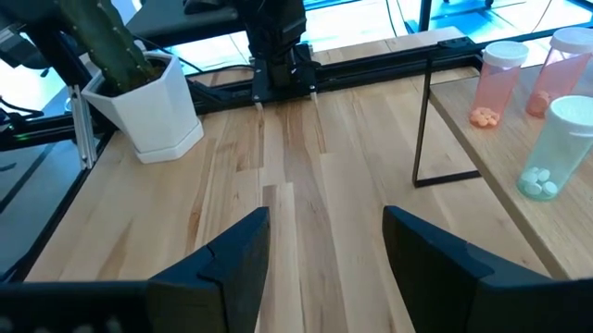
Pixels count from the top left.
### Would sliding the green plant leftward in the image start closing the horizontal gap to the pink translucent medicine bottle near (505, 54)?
no

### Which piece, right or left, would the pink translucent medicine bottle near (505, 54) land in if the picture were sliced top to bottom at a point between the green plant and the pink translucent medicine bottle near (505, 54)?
right

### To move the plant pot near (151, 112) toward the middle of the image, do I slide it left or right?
right

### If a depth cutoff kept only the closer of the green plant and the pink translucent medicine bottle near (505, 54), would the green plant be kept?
no

